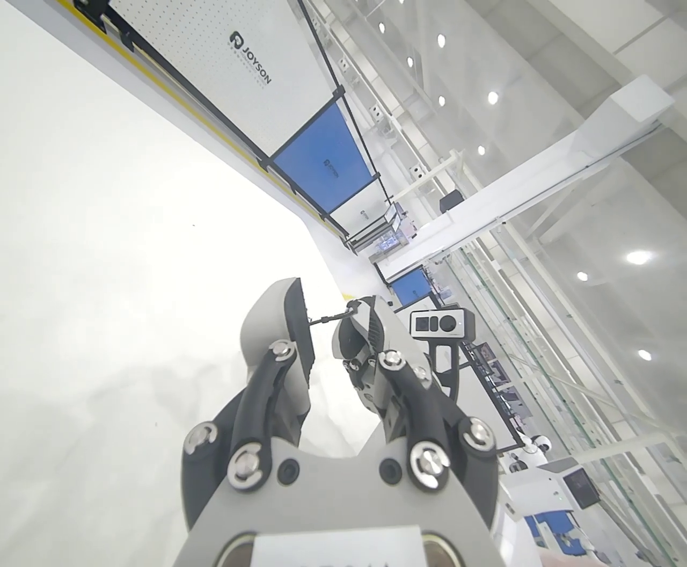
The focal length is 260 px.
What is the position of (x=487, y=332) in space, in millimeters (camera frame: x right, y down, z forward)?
(3080, 695, 5038)

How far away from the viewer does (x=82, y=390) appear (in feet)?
0.485

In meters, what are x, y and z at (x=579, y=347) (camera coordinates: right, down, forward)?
(3.984, 0.799, 3.954)

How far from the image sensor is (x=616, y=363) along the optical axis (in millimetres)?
3646

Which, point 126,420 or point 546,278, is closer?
point 126,420

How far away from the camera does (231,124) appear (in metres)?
1.852

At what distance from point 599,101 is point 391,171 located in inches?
127.83

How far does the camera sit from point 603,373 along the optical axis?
3.783m

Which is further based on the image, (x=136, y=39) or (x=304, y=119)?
(x=304, y=119)

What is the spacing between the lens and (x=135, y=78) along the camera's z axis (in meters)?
1.365

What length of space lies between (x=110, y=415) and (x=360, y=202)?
3533 millimetres

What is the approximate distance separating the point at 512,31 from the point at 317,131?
2792 mm

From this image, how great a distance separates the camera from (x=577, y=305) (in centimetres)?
407.0

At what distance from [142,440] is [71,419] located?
0.138ft

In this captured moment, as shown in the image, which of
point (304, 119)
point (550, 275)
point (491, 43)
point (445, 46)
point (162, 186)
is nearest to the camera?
point (162, 186)

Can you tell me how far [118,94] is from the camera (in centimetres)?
30.2

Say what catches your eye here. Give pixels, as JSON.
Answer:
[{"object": "zip tie", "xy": [328, 319]}]

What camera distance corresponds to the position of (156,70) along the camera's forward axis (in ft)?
4.993
